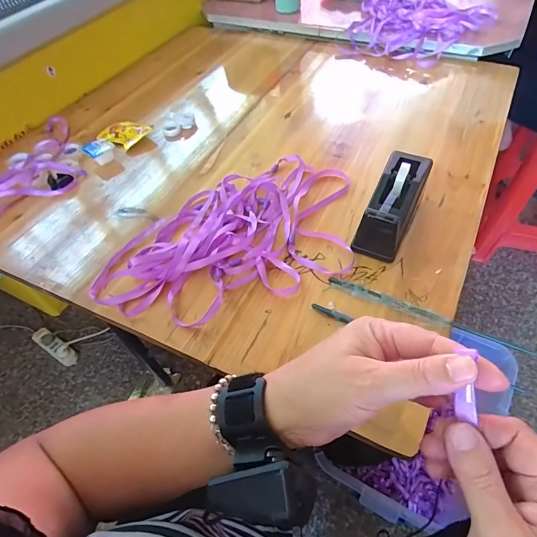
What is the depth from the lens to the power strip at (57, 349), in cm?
126.5
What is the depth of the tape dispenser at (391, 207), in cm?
48.9
